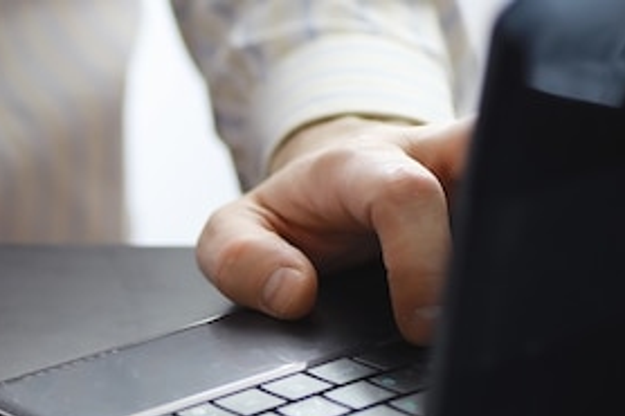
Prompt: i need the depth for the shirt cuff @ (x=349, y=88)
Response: ~1115 millimetres.

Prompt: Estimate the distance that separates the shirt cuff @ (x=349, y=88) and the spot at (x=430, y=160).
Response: ~165 millimetres.

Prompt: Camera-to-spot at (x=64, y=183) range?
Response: ~1276 millimetres.

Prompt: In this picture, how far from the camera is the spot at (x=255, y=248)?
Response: ~950 millimetres.

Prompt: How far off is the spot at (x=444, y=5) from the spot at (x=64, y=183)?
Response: ~204 millimetres.

